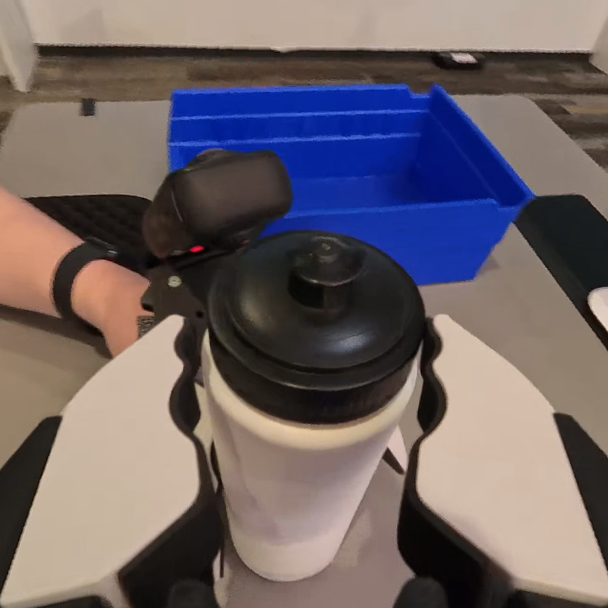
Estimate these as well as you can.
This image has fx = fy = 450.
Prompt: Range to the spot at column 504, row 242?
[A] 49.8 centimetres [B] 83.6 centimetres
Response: A

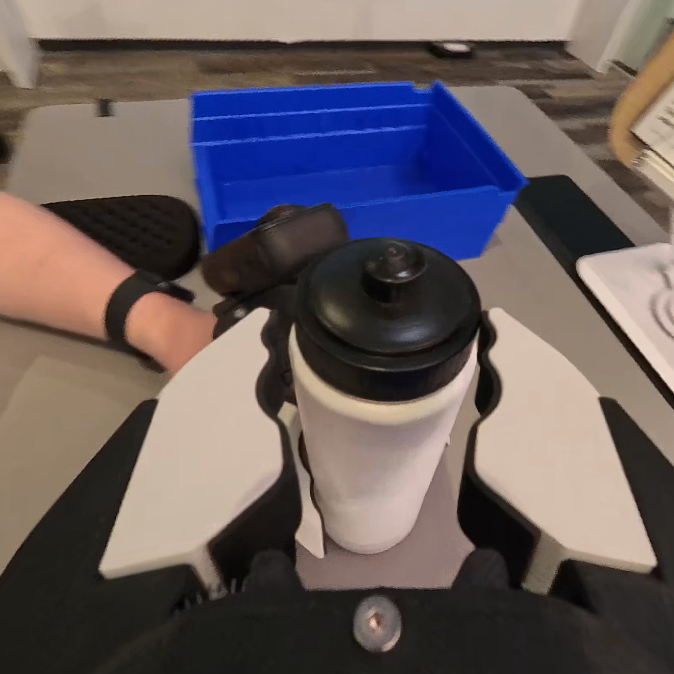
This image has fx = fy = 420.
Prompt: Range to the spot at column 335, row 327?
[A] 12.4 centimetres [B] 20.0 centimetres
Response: A

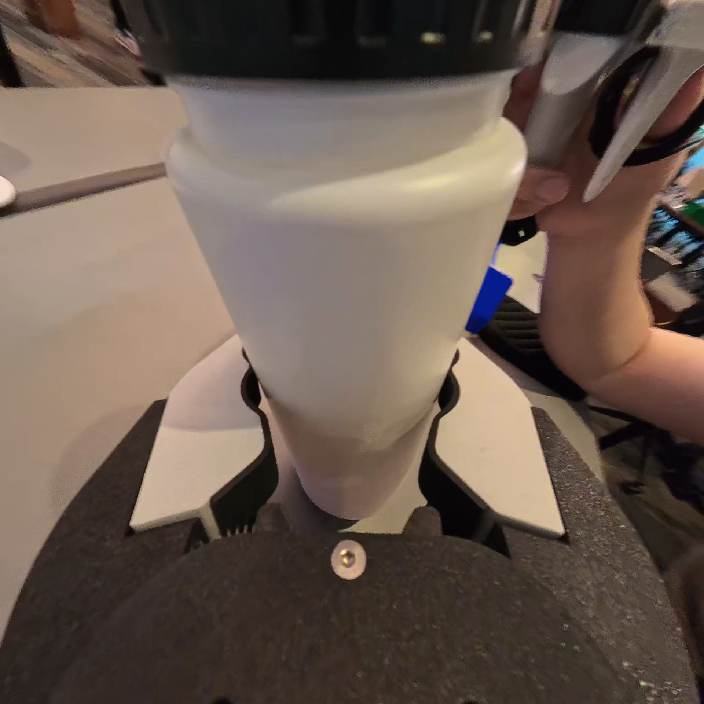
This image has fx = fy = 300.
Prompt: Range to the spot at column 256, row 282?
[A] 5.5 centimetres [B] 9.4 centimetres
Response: A

